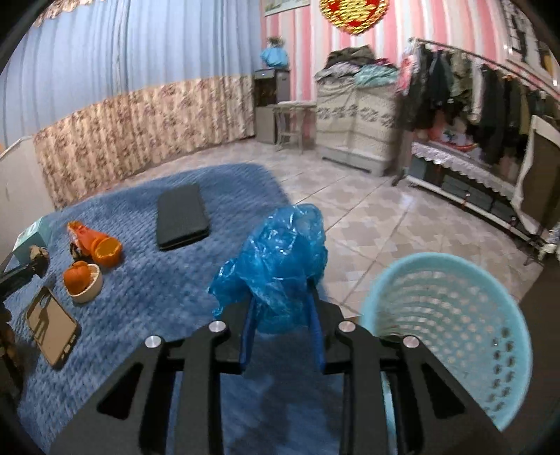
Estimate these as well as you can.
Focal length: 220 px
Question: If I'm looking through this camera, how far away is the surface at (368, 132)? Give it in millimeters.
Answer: Roughly 1637 millimeters

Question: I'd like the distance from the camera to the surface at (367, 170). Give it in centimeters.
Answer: Roughly 187.9 centimeters

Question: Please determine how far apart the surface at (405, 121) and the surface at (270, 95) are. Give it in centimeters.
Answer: Roughly 176.9 centimeters

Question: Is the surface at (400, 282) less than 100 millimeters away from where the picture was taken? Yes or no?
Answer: No

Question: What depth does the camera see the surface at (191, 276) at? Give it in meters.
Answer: Roughly 0.222 meters

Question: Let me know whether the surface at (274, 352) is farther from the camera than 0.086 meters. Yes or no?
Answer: Yes

